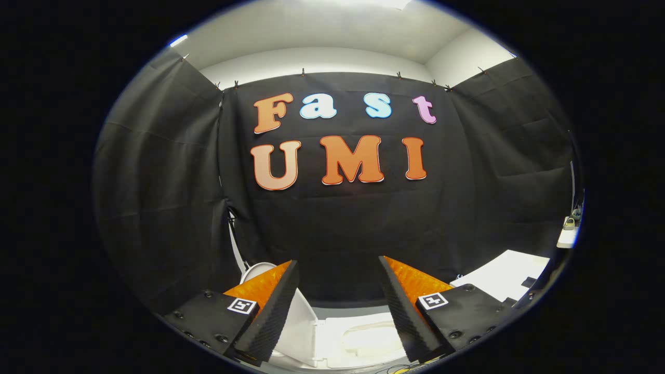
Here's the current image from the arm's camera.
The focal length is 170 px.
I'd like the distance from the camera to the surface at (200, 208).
~0.733 meters
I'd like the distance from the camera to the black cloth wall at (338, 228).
~1.064 meters
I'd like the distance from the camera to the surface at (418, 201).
~1.067 meters
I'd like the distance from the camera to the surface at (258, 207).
~1.039 meters
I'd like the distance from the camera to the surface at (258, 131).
~0.970 meters
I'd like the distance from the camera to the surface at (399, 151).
~1.042 meters
